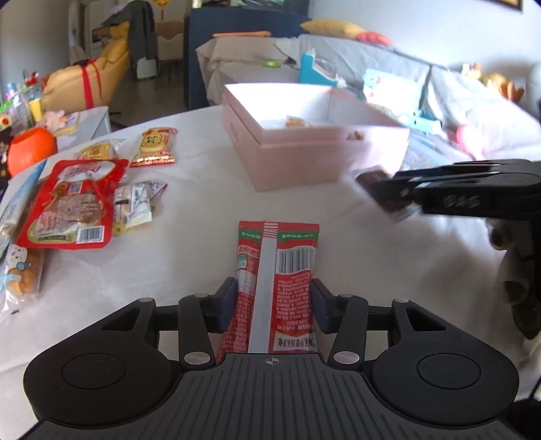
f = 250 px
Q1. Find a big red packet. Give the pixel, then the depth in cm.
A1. (68,206), 16.7 cm

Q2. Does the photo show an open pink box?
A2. yes

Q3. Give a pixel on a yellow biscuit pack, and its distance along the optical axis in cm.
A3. (156,146), 27.6 cm

